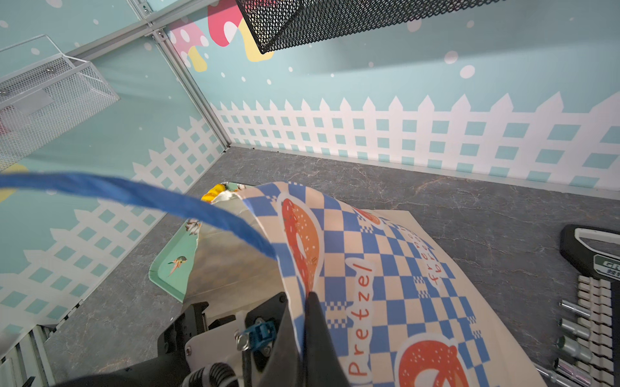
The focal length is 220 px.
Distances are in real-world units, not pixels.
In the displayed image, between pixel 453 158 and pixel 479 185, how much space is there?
0.254ft

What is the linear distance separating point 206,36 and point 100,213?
57.4cm

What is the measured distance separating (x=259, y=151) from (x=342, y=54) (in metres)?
0.43

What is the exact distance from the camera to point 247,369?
129 millimetres

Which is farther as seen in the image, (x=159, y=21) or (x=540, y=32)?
(x=159, y=21)

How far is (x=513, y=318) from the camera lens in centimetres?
30.3

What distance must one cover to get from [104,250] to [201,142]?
444 mm

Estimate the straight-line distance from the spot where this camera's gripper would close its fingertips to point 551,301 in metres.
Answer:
0.42

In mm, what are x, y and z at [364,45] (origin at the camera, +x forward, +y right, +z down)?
(426, 117, -258)

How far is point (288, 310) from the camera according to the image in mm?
79

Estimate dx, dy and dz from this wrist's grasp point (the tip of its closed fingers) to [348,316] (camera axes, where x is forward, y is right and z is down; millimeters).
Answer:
(9, 22, 8)

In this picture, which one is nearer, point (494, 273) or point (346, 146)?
point (494, 273)

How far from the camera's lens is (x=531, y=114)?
14.51 inches

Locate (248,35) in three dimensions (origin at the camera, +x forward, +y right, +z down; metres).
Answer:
(0.544, -0.141, -0.352)

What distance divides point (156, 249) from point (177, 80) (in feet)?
1.74

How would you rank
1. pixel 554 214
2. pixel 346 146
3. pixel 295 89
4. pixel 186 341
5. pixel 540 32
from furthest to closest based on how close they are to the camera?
pixel 346 146, pixel 295 89, pixel 554 214, pixel 540 32, pixel 186 341

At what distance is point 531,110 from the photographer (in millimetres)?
365

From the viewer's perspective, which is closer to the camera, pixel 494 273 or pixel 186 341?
pixel 186 341

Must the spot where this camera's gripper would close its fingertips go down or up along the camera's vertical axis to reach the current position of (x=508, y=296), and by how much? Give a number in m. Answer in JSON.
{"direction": "down", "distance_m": 0.103}

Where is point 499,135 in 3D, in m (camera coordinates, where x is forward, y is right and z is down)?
(0.414, 0.372, -0.090)

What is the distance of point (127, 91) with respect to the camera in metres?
0.65

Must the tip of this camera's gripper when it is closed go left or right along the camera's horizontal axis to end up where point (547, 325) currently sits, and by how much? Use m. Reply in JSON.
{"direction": "right", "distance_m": 0.325}

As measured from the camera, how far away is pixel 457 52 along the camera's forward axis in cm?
36.2

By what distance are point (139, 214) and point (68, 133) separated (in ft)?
0.91

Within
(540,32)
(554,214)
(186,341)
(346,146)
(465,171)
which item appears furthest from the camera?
(346,146)

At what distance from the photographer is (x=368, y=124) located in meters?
0.54

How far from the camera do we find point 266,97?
654 mm
